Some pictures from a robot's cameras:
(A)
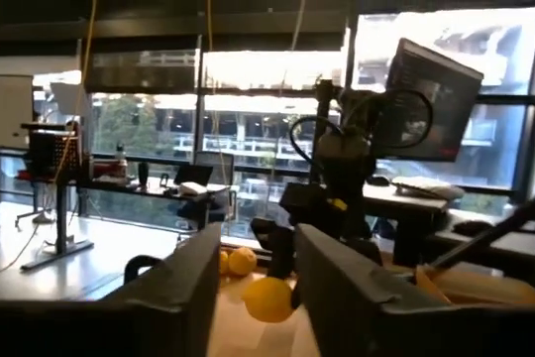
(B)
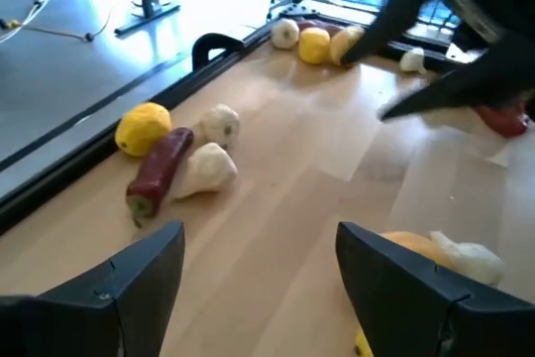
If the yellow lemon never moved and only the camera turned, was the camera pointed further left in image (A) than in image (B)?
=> Yes.
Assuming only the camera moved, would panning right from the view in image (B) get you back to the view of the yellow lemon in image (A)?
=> No.
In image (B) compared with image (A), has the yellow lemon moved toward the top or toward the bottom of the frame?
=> Toward the top.
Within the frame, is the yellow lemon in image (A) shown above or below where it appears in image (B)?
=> Below.
